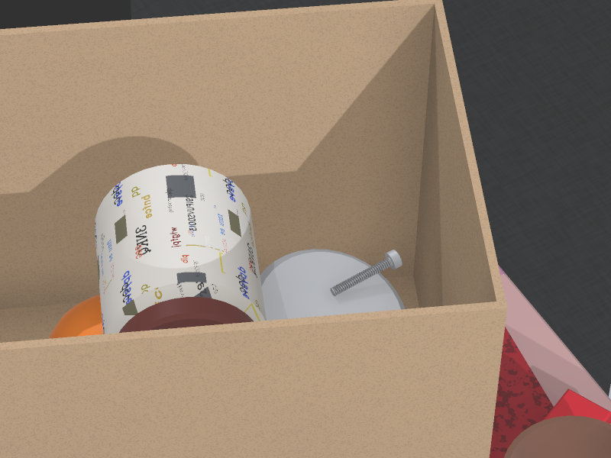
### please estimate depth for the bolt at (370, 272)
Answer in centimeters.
145 cm.

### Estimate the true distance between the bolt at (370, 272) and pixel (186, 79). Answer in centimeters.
14 cm.

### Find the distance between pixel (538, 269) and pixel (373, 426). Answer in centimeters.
134 cm.

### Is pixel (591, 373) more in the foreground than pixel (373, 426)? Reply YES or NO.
NO.

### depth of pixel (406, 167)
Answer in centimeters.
152 cm.

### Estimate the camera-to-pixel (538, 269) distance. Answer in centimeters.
269 cm.

